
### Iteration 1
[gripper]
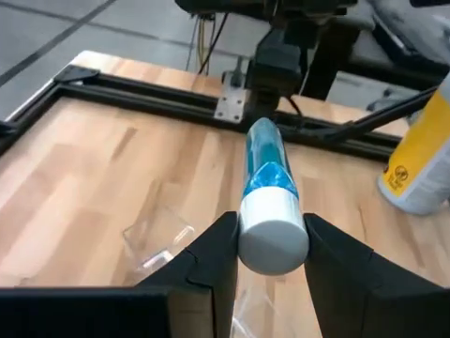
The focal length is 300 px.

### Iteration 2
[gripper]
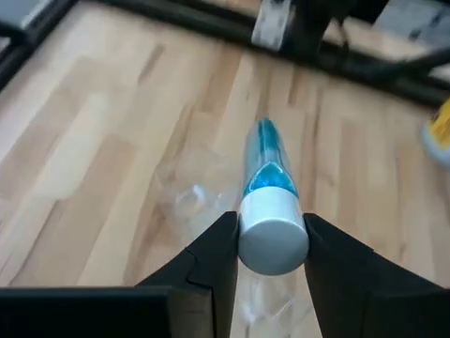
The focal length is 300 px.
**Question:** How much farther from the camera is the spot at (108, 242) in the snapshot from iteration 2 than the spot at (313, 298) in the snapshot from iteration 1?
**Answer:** 0.233 m

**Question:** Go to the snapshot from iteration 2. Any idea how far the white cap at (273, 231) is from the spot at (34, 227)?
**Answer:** 0.313 m

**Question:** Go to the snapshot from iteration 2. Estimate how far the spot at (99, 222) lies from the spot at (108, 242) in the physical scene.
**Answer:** 0.024 m

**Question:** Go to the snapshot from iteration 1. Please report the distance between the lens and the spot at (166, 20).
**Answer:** 2.991 m

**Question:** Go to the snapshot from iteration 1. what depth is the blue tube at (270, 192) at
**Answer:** 0.101 m

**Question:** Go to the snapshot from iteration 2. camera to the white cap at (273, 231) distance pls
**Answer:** 0.089 m

